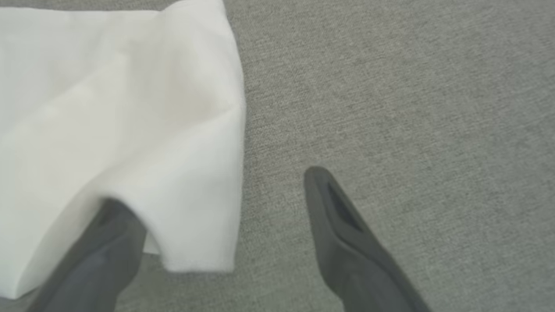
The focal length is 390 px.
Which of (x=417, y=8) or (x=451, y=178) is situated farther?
(x=417, y=8)

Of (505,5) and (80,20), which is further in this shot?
(505,5)

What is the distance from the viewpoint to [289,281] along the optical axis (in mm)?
147

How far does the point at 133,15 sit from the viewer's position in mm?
170

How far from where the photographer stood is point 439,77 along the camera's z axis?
0.592 feet

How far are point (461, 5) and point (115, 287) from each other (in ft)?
0.651

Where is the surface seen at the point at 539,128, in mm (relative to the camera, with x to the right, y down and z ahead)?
(109, -12, 178)

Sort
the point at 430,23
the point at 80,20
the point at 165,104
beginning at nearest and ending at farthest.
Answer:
the point at 165,104
the point at 80,20
the point at 430,23

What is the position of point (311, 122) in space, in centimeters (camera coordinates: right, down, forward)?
(1.4, -1.4, 16.6)

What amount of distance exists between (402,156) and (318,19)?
0.245 ft

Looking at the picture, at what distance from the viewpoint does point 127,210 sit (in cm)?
8.6

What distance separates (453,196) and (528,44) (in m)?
0.087

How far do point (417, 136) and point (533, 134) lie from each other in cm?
4.9

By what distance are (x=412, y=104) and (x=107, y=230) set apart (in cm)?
13.8

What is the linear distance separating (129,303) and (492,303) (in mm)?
131

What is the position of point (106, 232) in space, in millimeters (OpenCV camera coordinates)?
(-37, 17, 80)

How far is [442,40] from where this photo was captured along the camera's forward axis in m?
0.189

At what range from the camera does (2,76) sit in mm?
152

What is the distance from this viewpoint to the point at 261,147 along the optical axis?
0.526ft

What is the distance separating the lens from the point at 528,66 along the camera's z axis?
18.9cm

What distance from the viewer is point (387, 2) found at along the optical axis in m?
0.194

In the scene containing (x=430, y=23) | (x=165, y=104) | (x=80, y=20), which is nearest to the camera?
(x=165, y=104)
